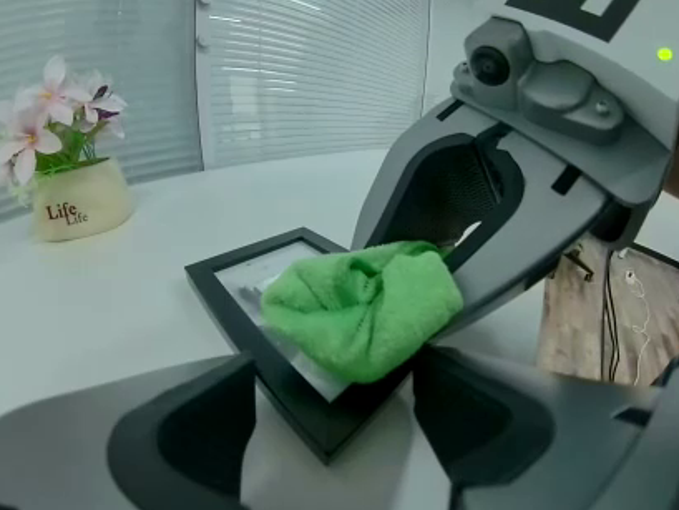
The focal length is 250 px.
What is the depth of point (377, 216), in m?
0.121
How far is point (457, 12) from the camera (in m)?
1.077
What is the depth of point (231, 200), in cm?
33.1
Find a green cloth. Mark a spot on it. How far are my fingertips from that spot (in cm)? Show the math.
Where the fingertips would meet: pixel (346, 340), depth ≈ 11.0 cm
Green cloth: pixel (361, 309), depth ≈ 8.5 cm
Ahead = object depth - fingertip depth = 8.5 - 11.0 = -2.5 cm
Right of the fingertips ≈ 0.3 cm
Down from the fingertips ≈ -2.4 cm
Distance = √(ahead² + right² + down²) = √((-2.5)² + 0.3² + (-2.4)²) = 3.5 cm
